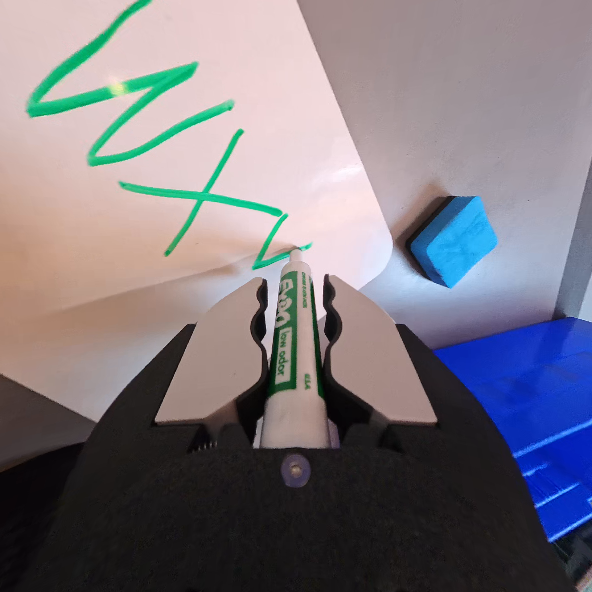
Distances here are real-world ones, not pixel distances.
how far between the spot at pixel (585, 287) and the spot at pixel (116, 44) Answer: 17.9in
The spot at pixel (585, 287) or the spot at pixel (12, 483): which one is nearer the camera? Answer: the spot at pixel (12, 483)
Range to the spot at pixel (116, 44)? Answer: 4.0in
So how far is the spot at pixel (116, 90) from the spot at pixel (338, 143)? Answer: 4.2in
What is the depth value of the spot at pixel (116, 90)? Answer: 4.2in
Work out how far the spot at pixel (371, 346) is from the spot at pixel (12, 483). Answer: 9.1in
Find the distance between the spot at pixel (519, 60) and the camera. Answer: 6.2in
